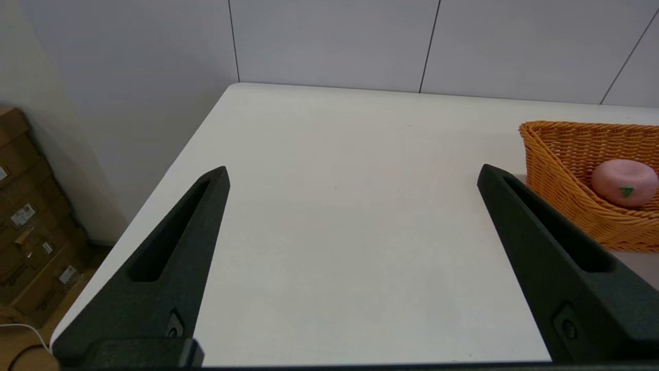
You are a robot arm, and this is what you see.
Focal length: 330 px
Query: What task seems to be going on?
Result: It isn't clear, but it may involve putting things in or taking them out of the basket.
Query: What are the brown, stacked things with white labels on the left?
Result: Cardboard boxes
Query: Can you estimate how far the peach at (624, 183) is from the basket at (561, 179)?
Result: 14.1 centimetres
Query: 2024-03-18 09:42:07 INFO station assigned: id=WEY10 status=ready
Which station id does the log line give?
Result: WEY10
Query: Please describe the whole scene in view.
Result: Two dark gripper fingers reach over a mostly bare white table with grey panels behind it. On the right is an orange-brown woven basket holding a round pink object with a green mark. Brown cardboard boxes are stacked on the left beside the table.
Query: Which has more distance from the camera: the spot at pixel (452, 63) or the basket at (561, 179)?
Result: The spot at pixel (452, 63)
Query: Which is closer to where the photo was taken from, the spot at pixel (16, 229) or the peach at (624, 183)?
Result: The peach at (624, 183)
